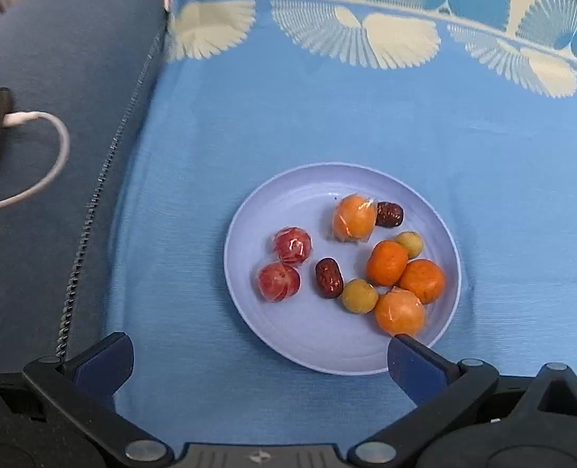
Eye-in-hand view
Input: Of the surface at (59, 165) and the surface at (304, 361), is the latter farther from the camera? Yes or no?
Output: yes
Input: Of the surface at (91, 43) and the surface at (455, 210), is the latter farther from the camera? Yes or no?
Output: yes
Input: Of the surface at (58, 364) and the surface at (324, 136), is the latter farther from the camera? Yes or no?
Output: yes
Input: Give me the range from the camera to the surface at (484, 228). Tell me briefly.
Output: I'd estimate 36 centimeters.
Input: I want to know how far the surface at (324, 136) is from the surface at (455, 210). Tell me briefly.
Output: roughly 16 centimeters
